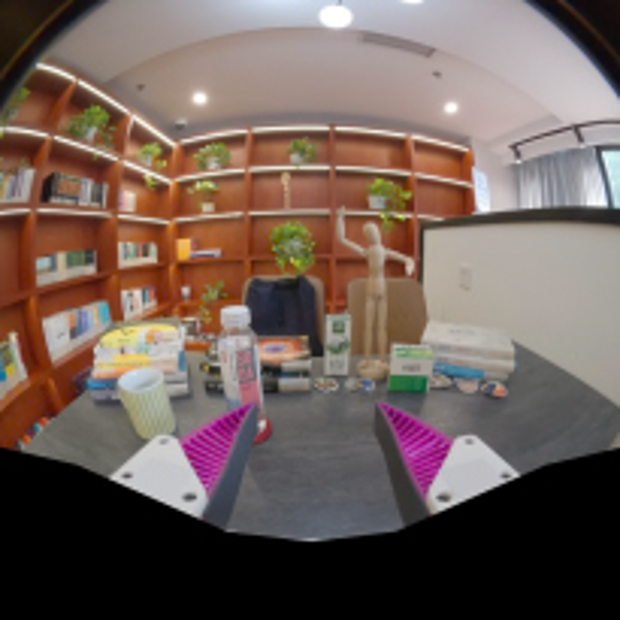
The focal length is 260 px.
(1) Checking: how far is point (243, 92) from my camera right now?
Solution: ~5.2 feet
(2) Checking: how far is point (273, 201) from my camera right now?
Solution: ~7.9 feet
(3) Checking: how far is point (240, 164) from my camera right now?
Solution: ~7.5 feet
(4) Checking: how far is point (213, 273) from my camera right now?
Solution: ~8.5 feet
